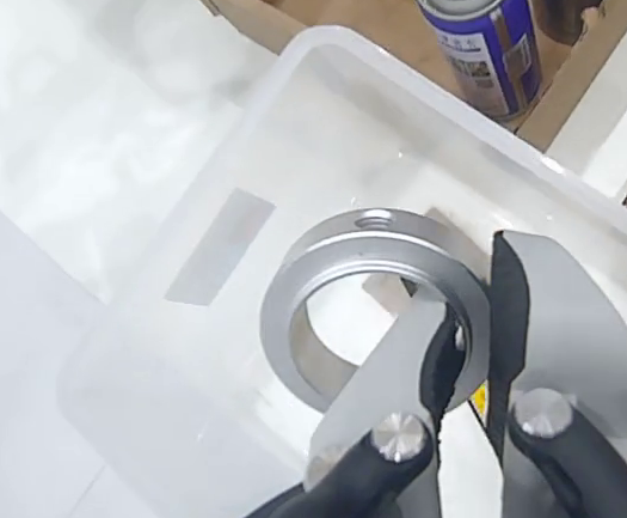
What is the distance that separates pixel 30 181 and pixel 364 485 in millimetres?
424

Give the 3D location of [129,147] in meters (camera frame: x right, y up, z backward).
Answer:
(-0.114, 0.071, -0.414)

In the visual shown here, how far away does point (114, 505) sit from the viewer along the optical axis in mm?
1243

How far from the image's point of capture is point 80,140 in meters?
0.434

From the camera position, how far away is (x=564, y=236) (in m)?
0.252

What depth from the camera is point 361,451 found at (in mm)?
83

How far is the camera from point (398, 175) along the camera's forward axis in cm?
31.9

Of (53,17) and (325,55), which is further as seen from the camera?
(53,17)

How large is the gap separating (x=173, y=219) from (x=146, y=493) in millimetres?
108

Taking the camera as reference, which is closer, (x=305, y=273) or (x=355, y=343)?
(x=305, y=273)

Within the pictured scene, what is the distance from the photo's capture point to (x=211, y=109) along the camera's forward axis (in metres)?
0.390

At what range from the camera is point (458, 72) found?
0.268m

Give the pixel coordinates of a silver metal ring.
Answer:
(358,242)

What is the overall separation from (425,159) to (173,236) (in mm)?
133

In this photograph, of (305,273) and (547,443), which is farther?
(305,273)

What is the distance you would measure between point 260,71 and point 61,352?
116.1 cm

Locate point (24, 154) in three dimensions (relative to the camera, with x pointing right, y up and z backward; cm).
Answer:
(-19.4, 7.1, -45.5)

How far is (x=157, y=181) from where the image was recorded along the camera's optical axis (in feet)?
1.305
